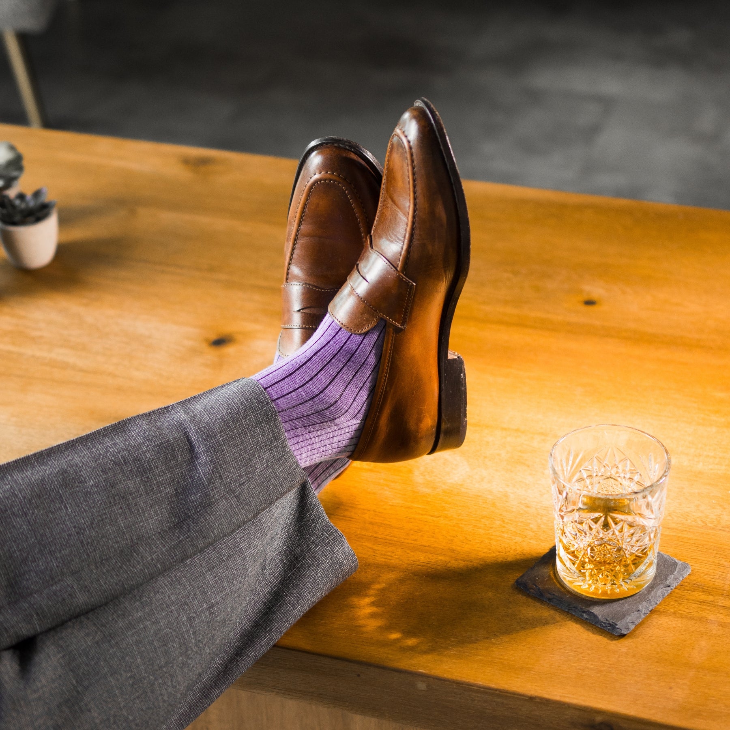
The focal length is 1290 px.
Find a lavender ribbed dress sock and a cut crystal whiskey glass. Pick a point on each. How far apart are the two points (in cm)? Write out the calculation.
Lavender ribbed dress sock: pixel (325, 395), depth ≈ 91.5 cm
Cut crystal whiskey glass: pixel (608, 509), depth ≈ 79.1 cm
Offset across the image ≈ 18.9 cm
Depth offset = 91.5 - 79.1 = 12.4 cm
Straight-line distance = √(offset across the image² + depth offset²) = √(18.9² + 12.4²) = 22.6 cm
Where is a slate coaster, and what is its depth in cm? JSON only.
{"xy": [604, 609], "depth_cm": 83.1}
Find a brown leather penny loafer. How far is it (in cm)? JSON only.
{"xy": [414, 294], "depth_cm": 91.1}
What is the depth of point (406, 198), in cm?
91.2
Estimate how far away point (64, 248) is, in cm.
124.2
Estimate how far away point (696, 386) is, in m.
1.024
